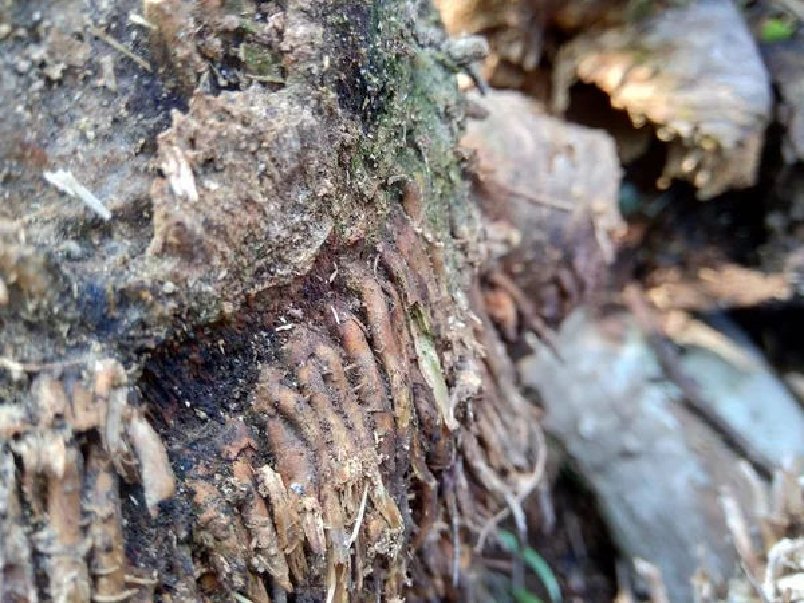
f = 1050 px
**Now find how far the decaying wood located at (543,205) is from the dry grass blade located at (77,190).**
about 12.0 inches

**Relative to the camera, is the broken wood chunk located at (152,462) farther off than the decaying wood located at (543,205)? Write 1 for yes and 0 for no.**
0

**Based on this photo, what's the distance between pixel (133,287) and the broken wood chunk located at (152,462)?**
about 2.1 inches

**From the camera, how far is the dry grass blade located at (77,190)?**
about 12.3 inches

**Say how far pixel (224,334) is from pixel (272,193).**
about 1.8 inches

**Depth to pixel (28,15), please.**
about 12.2 inches

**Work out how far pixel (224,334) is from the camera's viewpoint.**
about 13.0 inches

